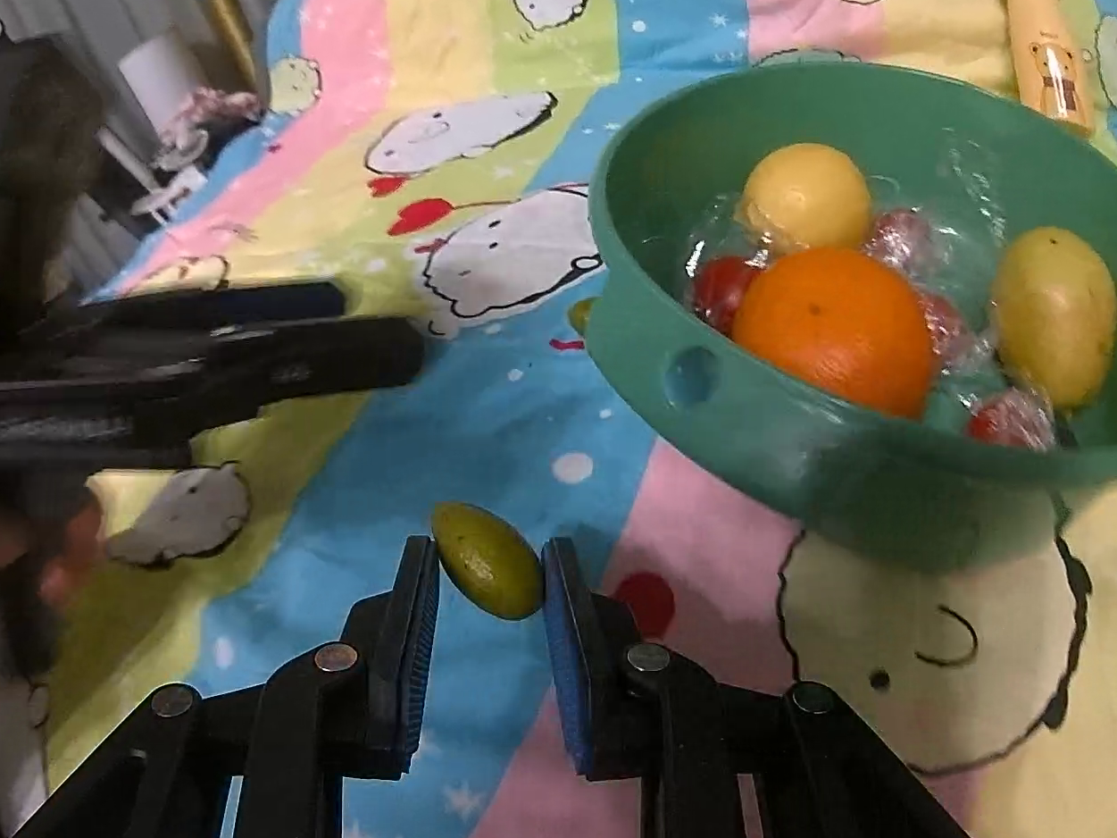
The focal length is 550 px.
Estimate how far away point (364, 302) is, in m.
0.28
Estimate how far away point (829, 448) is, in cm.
7.3
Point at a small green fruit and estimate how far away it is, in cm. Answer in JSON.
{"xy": [488, 561], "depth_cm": 11.3}
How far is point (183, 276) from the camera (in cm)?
40.2
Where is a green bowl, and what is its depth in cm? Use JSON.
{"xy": [832, 445], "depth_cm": 7.3}
